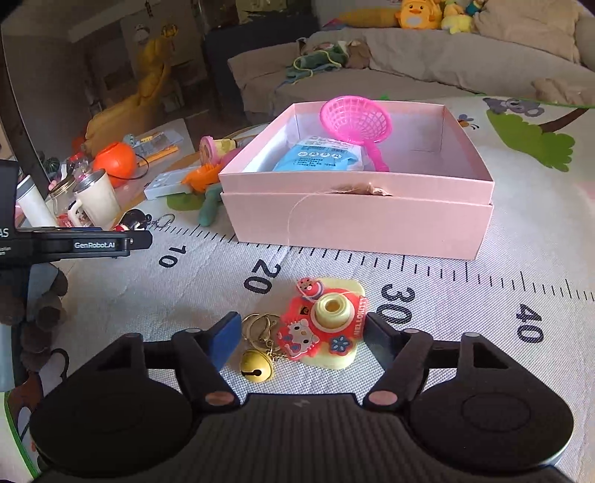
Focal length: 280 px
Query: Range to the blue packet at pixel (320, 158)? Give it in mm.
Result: 243 mm
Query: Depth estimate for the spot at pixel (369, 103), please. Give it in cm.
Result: 28.1 cm
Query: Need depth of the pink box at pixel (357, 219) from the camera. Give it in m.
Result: 0.188 m
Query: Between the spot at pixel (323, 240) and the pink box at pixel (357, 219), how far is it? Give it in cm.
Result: 3.4 cm
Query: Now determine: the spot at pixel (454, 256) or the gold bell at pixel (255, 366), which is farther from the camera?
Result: The spot at pixel (454, 256)
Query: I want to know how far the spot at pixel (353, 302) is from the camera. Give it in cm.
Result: 12.6 cm
